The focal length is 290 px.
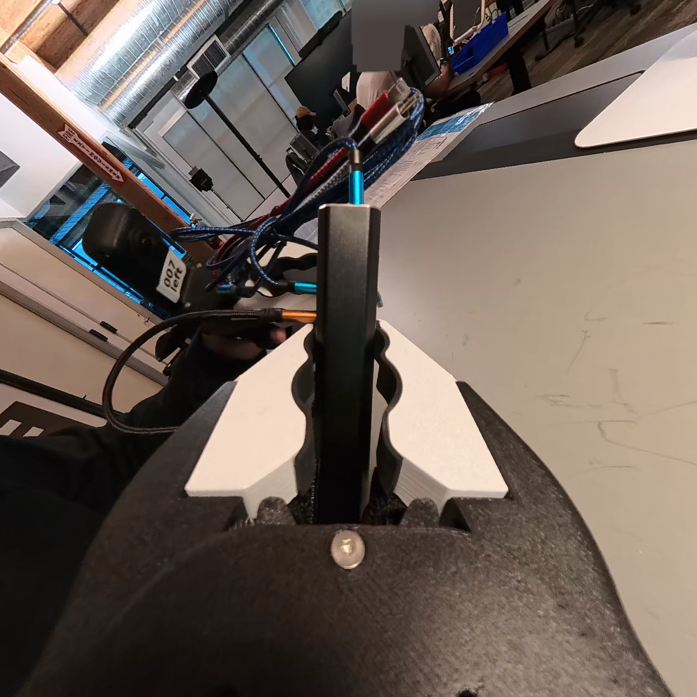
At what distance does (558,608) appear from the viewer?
45 millimetres

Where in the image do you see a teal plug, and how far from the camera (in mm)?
(356,184), 116 mm

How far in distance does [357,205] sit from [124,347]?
3512 mm

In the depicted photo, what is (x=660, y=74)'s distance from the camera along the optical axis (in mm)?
277

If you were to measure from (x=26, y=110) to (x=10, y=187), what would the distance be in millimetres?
1768

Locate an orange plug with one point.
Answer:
(298, 315)

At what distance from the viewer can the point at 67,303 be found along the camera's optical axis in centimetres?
277.9

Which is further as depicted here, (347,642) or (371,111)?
(371,111)

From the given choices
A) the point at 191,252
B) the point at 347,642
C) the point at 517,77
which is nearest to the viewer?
the point at 347,642

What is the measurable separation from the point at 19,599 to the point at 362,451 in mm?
306

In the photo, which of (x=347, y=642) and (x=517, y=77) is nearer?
(x=347, y=642)

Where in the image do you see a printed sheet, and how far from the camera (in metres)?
(433, 151), 0.579 metres

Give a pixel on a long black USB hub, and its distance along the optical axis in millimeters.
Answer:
(347,377), 118 millimeters

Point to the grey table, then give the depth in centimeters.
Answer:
(528,301), 21.7 centimeters

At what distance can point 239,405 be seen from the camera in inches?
3.34

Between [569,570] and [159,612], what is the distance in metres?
0.068

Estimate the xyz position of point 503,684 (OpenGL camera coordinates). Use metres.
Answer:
(0.020, -0.044, -0.038)

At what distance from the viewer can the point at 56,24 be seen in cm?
317.6

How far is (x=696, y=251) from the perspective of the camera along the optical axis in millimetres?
166

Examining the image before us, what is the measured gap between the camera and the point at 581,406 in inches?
6.09

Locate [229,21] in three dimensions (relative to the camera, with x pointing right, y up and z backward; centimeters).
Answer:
(-183.6, 504.7, -451.5)

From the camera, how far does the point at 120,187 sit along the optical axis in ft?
7.721
